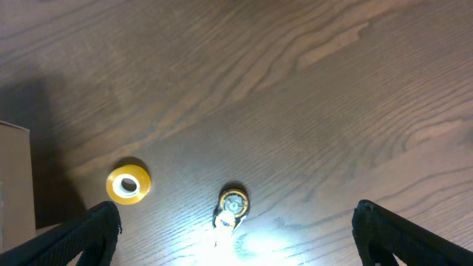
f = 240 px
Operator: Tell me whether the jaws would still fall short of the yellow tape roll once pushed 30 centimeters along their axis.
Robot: No.
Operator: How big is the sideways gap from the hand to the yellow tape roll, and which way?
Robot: 14.6 centimeters left.
